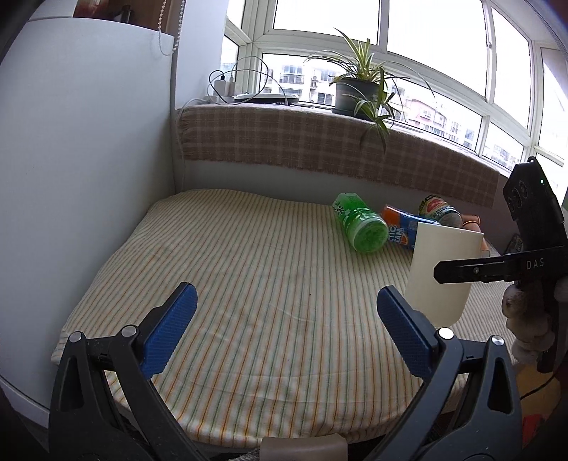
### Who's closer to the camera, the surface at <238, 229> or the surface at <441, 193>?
the surface at <238, 229>

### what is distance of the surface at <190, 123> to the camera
about 43.7 cm

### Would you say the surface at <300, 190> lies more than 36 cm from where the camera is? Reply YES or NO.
YES

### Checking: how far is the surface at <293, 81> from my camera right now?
about 103.3 cm

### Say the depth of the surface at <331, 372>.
about 17.1 cm

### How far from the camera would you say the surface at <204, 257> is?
about 28.9 cm

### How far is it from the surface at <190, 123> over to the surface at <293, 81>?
about 86.3 cm

